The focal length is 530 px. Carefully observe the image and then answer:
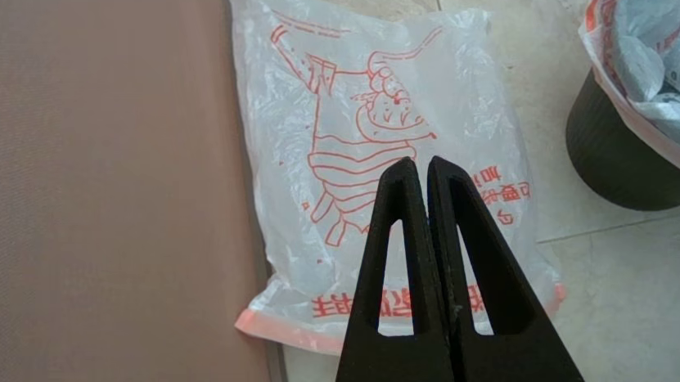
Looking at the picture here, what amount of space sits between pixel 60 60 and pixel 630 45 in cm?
44.4

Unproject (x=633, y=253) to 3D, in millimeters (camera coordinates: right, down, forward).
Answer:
(377, 80, 673)

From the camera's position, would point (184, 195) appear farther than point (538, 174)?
No

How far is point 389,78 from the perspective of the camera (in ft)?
2.334

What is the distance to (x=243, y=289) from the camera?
0.568 m

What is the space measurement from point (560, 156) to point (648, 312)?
0.229 metres

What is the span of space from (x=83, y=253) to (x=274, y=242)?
0.212 metres

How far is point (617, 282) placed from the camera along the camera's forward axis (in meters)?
0.667

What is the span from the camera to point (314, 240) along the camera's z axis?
53.9 centimetres

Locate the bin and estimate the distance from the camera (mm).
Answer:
(618, 151), 586 mm

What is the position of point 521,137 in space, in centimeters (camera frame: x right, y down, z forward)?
(22.8, -6.8, 67.2)

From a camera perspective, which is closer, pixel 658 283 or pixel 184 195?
pixel 184 195

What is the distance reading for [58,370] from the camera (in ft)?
1.063

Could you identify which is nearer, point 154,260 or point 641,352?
point 154,260

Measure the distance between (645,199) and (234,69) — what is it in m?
0.530

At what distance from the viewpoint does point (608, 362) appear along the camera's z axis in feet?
2.113

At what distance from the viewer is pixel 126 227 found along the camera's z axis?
0.407 m

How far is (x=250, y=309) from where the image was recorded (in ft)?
1.794
